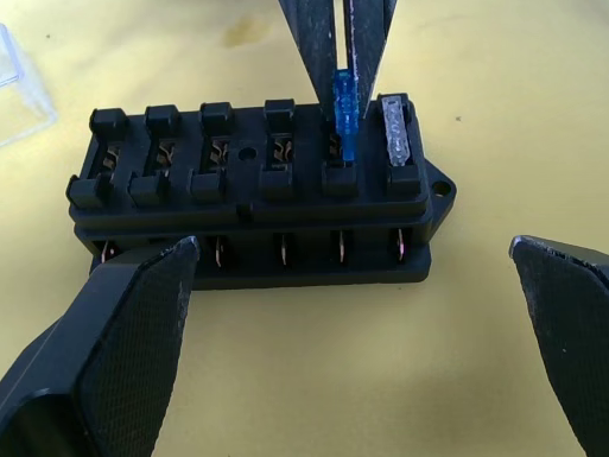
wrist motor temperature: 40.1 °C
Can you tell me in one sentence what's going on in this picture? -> A narrow tool is holding a small translucent piece at one of the slots of a dark holder on a table, with gripper fingers visible at both sides.
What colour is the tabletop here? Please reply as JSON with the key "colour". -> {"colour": "yellow"}
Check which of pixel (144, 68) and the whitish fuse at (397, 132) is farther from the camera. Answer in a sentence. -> Ranking pixel (144, 68) and the whitish fuse at (397, 132) by depth, the farther comes out as pixel (144, 68).
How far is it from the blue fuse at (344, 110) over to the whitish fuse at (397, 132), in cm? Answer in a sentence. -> Going straight from the blue fuse at (344, 110) to the whitish fuse at (397, 132) covers 1.3 cm.
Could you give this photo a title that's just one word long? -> Fuses
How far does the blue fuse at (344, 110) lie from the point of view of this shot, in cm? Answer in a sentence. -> The picture puts the blue fuse at (344, 110) at a depth of 10.1 cm.
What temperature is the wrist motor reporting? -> The wrist motor is reporting 40.1 °C.
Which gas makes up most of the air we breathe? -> Nitrogen
